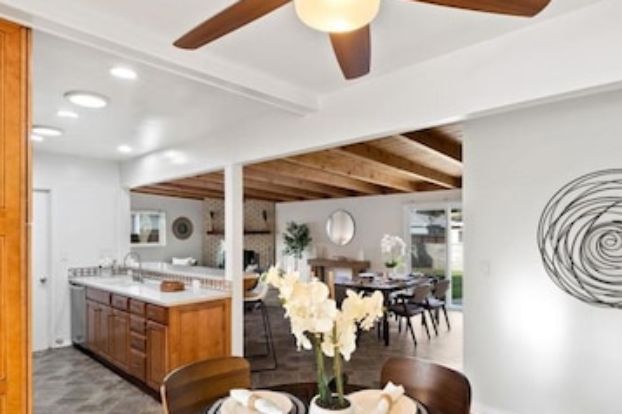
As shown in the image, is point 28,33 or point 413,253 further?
point 413,253

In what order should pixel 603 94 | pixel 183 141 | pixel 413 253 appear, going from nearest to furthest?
pixel 603 94 < pixel 183 141 < pixel 413 253

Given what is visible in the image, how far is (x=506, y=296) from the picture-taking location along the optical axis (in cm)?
302

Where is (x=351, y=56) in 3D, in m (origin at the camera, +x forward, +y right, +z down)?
(1.75, 0.17, -0.61)

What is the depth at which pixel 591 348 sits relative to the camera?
103 inches

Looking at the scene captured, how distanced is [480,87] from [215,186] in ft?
16.2

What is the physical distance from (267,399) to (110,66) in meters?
2.26

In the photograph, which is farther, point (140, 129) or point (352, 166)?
point (352, 166)

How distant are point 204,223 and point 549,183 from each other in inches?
291

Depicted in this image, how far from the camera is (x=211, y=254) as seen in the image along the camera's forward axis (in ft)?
29.8

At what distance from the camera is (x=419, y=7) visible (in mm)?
2131

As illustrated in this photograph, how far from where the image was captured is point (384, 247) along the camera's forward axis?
7.26 meters

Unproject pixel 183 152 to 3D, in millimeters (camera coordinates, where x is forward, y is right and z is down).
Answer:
(4909, -1470, -608)

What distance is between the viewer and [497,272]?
3.08m

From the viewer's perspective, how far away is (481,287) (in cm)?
314

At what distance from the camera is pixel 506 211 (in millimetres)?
3060

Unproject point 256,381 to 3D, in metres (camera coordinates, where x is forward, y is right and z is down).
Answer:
(4.00, -0.53, 1.76)

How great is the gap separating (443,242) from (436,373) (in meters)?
6.01

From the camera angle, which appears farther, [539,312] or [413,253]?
[413,253]

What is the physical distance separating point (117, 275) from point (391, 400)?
5.01m

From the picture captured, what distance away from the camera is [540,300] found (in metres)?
2.86

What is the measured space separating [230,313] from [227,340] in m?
0.26

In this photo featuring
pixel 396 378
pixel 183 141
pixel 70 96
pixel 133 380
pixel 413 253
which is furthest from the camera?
pixel 413 253
